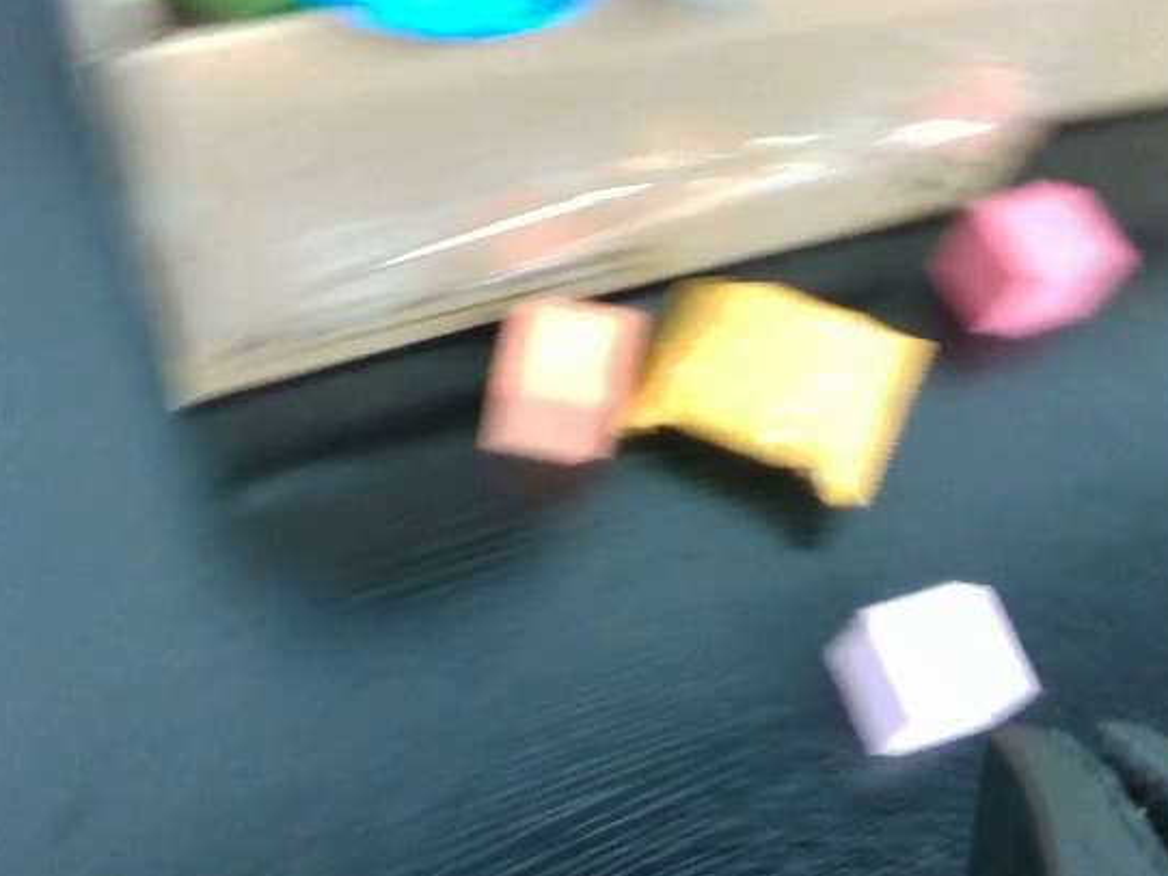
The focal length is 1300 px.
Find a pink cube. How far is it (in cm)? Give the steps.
Location: (1035, 255)
Endpoints: (986, 199), (1072, 320)
Span in pixels = √((1072 − 986)² + (320 − 199)²) = 148 px
Actual span ≈ 5.9 cm
Depth = focal length × actual span ÷ span in pixels = 1300 × 5.9 ÷ 148 = 51.8 cm
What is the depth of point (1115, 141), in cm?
55.9
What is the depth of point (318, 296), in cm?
41.3
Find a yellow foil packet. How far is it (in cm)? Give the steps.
Location: (784, 378)
Endpoints: (658, 343), (902, 430)
Span in pixels = √((902 − 658)² + (430 − 343)²) = 259 px
Actual span ≈ 9.4 cm
Depth = focal length × actual span ÷ span in pixels = 1300 × 9.4 ÷ 259 = 47.2 cm
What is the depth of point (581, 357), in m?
0.433
